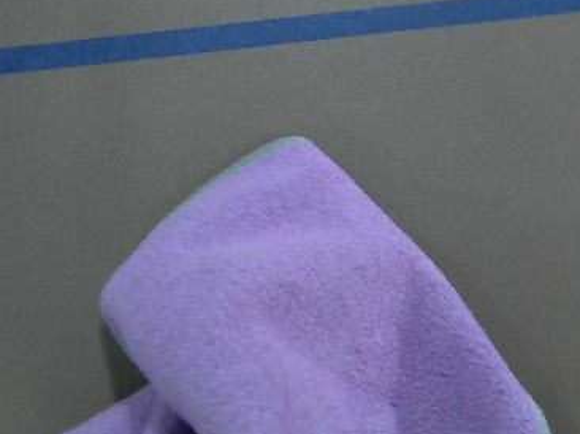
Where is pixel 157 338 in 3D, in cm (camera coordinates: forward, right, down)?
(19.1, -3.4, 3.1)

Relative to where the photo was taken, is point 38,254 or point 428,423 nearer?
point 428,423

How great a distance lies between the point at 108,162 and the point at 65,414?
0.278 feet

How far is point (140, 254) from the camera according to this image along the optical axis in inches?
8.53

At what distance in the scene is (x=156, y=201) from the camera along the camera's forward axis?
253mm

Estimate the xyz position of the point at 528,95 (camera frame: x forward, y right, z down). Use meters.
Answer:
(0.264, 0.086, -0.044)

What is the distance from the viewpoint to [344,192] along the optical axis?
232mm

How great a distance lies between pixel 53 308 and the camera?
9.71 inches

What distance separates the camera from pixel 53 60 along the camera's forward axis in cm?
25.9

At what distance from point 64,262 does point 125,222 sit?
0.081 ft

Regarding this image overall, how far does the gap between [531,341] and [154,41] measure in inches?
6.58

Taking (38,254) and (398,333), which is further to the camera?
(38,254)

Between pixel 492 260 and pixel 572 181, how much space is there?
41 millimetres

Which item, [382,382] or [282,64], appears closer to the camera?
[382,382]

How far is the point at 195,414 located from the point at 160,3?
0.153 metres

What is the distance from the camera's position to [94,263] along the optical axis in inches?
9.82

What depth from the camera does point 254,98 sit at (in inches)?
10.23

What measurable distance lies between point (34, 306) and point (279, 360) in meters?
0.101

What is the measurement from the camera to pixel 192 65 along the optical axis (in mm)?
261

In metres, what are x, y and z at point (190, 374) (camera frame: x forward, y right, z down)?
(0.183, -0.024, 0.039)

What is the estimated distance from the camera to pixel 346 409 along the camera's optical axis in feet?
0.676
